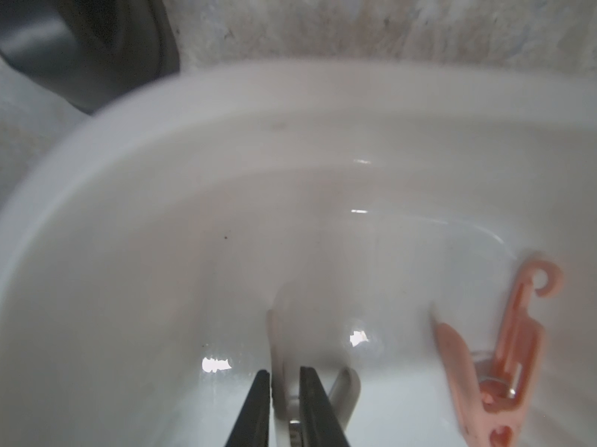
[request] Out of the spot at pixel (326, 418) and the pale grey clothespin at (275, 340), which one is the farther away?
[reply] pale grey clothespin at (275, 340)
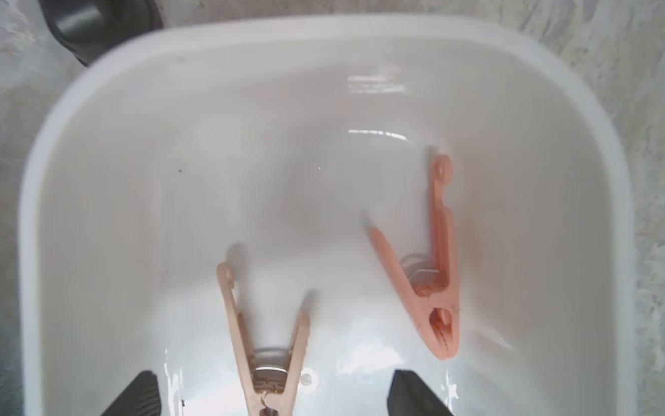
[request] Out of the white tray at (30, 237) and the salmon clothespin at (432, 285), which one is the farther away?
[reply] salmon clothespin
